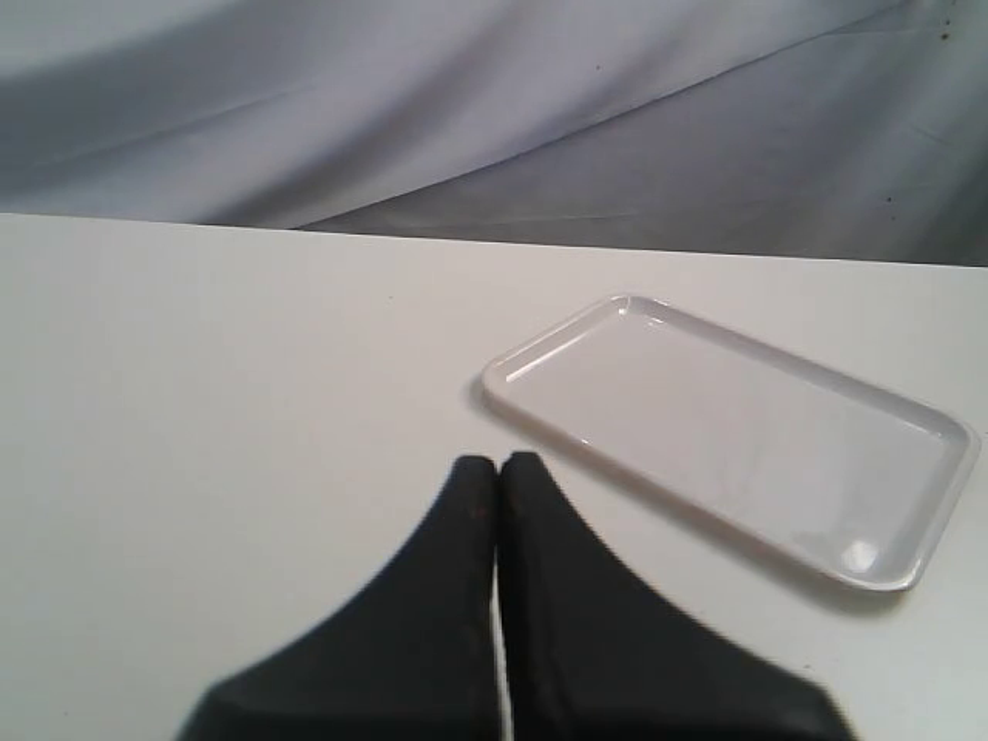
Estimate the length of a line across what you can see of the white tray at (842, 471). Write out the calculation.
Actual size ≈ 25.9 cm
Edge pixels: (540, 337), (945, 521)
Apparent size = sqrt((945 - 540)^2 + (521 - 337)^2) = 445 px
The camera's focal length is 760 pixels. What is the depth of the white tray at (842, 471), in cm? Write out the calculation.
Depth = focal length * actual size / apparent size = 760 * 25.9 / 445 = 44.2 cm
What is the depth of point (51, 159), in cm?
97.3
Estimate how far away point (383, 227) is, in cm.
119.4
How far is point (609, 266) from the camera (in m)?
0.682
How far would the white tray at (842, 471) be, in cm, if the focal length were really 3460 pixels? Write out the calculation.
Depth = focal length * actual size / apparent size = 3460 * 25.9 / 445 = 201.4 cm
